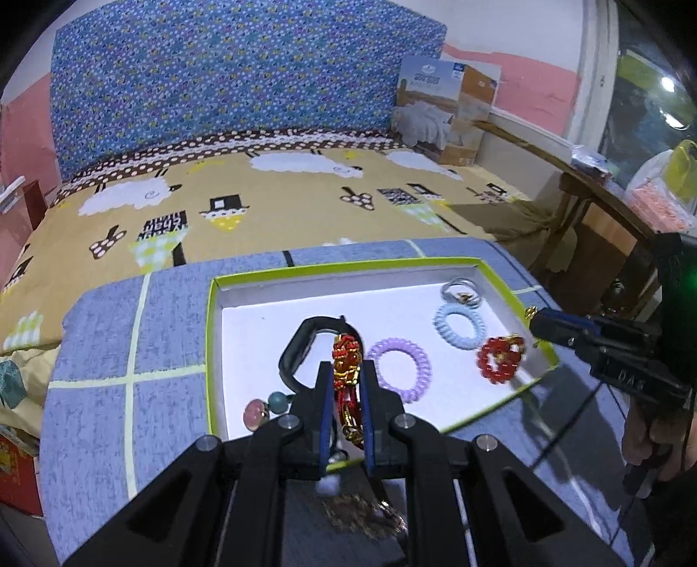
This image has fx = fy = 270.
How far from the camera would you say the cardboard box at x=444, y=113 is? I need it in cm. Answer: 90.4 centimetres.
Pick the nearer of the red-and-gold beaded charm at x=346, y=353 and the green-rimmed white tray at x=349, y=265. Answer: The red-and-gold beaded charm.
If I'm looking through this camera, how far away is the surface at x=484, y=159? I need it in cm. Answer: 113.0 centimetres.
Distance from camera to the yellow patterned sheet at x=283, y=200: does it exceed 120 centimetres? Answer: No.
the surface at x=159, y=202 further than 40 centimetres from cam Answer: Yes.
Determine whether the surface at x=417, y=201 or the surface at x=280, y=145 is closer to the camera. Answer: The surface at x=417, y=201.
